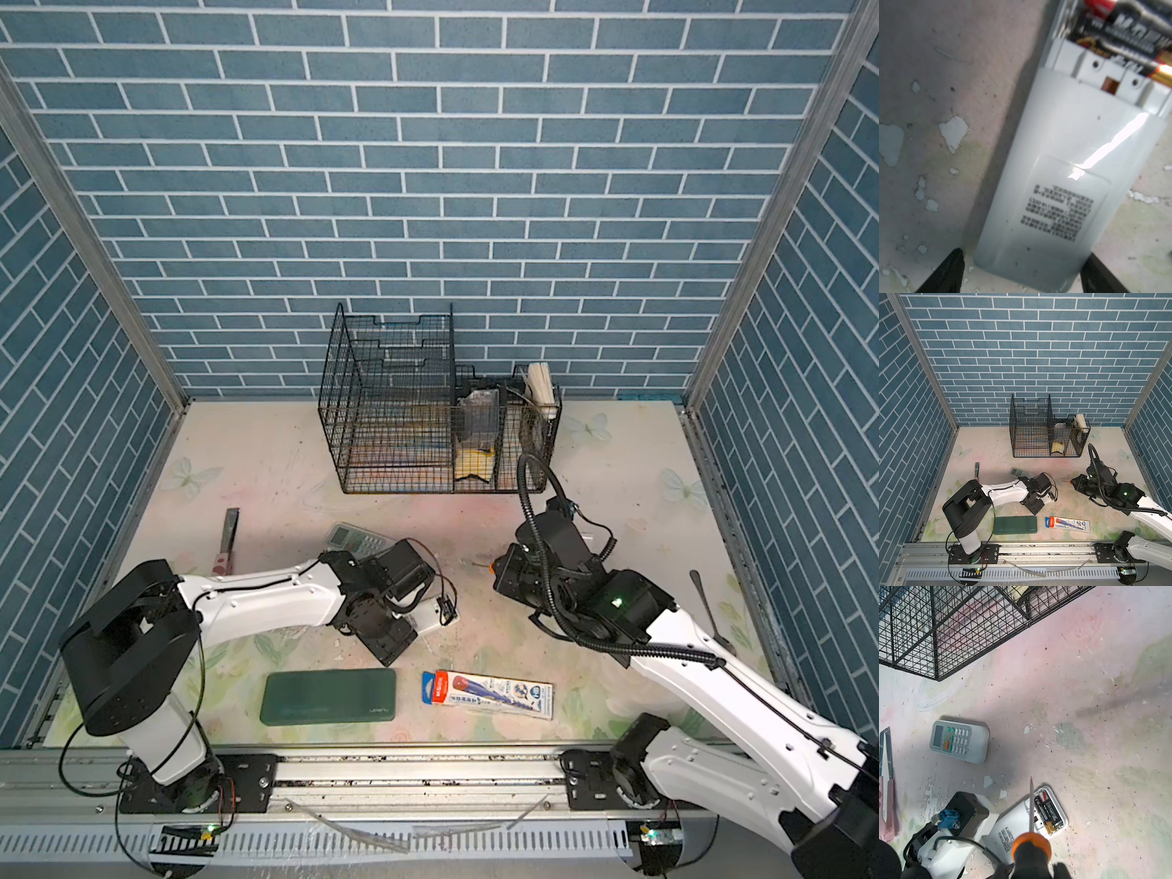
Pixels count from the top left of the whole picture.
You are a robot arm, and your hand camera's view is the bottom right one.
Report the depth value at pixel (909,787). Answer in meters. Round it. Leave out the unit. 0.47
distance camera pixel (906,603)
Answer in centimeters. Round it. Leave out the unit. 54
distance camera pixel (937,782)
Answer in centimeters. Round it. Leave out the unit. 41
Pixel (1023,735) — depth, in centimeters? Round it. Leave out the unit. 32
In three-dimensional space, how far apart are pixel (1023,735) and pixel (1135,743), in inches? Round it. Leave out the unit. 6
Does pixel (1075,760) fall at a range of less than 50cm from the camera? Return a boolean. True
